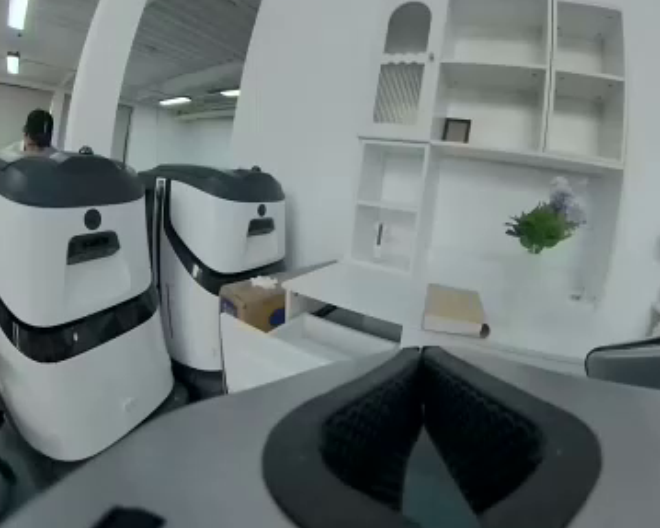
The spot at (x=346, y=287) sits 87.8 centimetres from the camera.
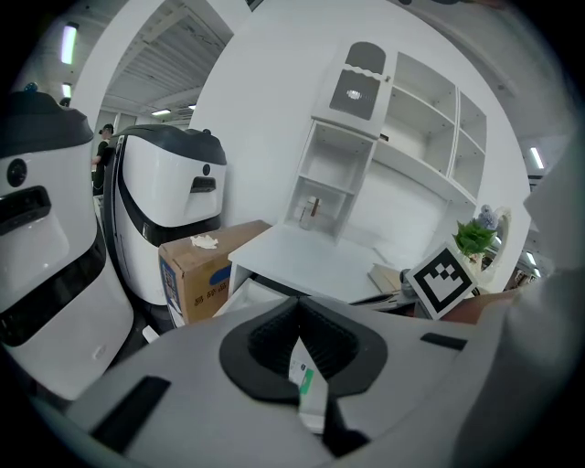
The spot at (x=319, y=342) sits 8.0 centimetres from the camera.
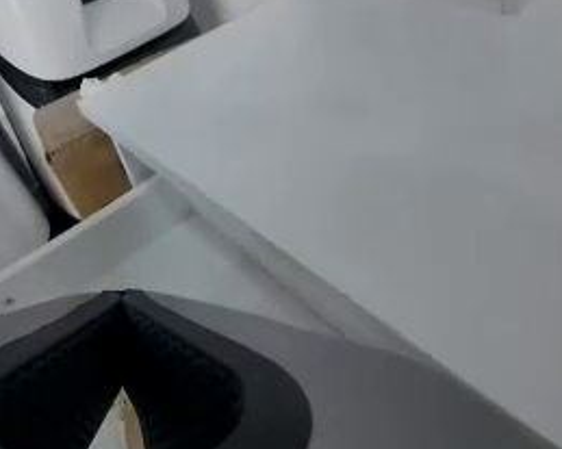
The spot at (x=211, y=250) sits 39.0 centimetres from the camera.
